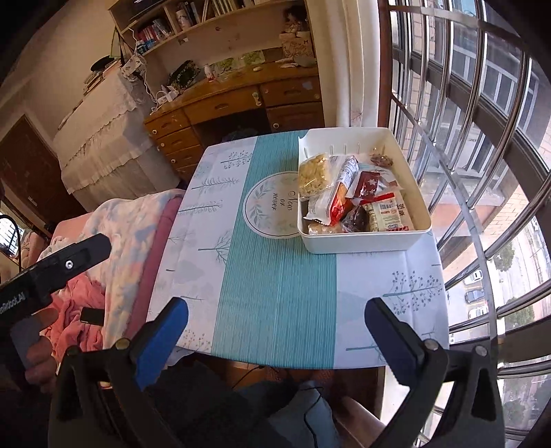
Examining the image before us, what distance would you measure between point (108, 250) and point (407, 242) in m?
0.421

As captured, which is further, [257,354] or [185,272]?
[185,272]

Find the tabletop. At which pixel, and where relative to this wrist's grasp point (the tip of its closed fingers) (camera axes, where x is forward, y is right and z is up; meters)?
(276, 293), offset (0.264, -0.001, -0.070)

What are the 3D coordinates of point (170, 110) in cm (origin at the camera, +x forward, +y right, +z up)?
(102.6, -66.5, 79.6)

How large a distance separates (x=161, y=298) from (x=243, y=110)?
42.13 inches

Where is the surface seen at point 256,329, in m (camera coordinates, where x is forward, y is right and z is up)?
(0.366, -0.038, -0.173)

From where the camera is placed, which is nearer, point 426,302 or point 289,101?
point 426,302

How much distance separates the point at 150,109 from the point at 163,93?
0.161 metres

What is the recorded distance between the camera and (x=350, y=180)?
1.243 feet

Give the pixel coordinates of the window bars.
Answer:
(482, 173)

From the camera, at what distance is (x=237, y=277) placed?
0.428 meters

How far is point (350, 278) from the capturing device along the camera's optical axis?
374 millimetres

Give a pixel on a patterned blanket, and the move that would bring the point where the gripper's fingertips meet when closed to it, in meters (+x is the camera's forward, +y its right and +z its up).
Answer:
[130,221], offset (0.680, -0.679, 0.113)

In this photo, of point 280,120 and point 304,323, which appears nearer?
point 304,323

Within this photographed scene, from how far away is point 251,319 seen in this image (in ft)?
1.237

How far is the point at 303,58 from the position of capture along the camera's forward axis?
0.887 m

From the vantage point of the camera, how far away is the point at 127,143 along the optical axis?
1.110m

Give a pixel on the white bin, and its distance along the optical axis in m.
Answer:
(365, 242), 0.339 m

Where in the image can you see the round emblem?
[271,203]

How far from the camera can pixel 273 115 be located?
1068 mm

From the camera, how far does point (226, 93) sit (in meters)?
0.951

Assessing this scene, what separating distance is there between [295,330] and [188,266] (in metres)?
0.289
